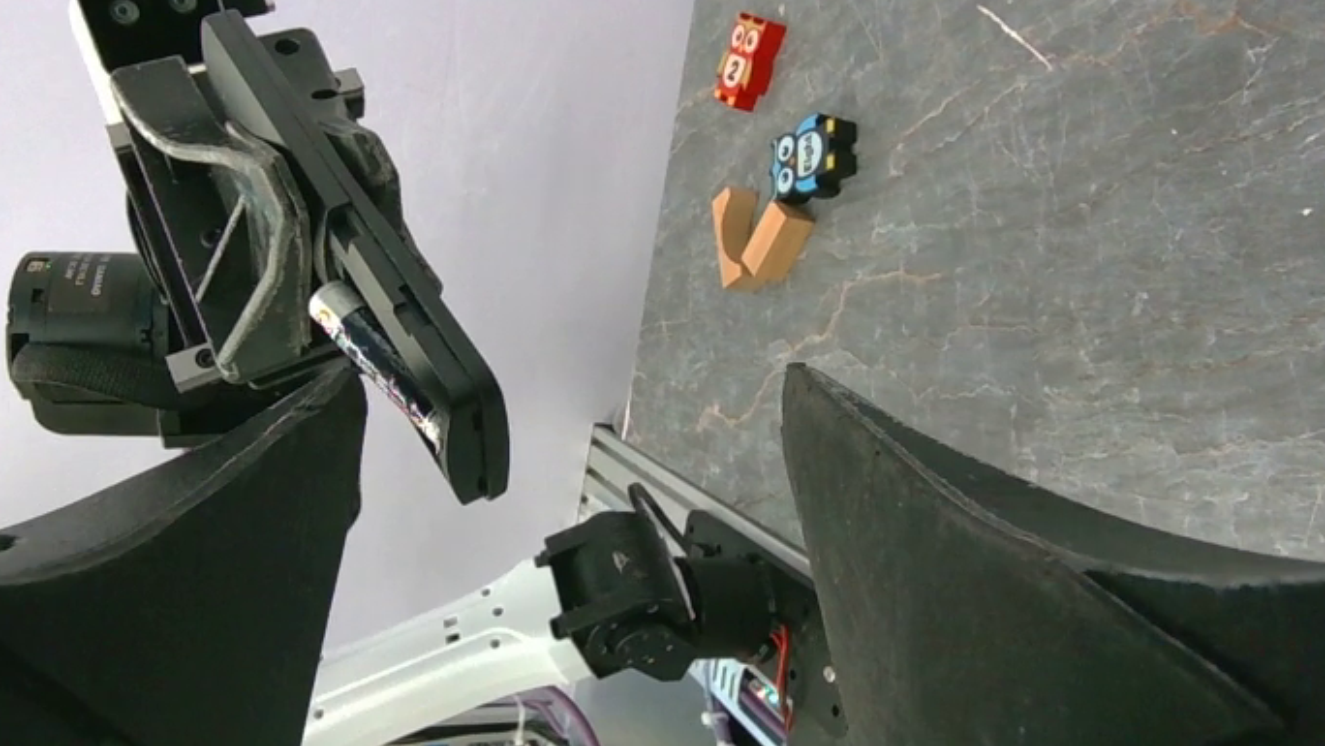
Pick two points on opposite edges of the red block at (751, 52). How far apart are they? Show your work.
Actual size ~ 6.8 cm
Opposite edges: (735, 106), (763, 18)
Size in pixels = sqrt((763 - 735)**2 + (106 - 18)**2) = 92 px
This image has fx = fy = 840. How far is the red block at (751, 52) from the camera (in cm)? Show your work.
Depth = focal length * actual size / size in pixels = 840 * 6.8 / 92 = 62.1 cm
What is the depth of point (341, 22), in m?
0.704
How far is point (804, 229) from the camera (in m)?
0.565
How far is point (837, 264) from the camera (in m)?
0.538
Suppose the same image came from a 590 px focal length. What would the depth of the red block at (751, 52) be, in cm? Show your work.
Depth = focal length * actual size / size in pixels = 590 * 6.8 / 92 = 43.6 cm
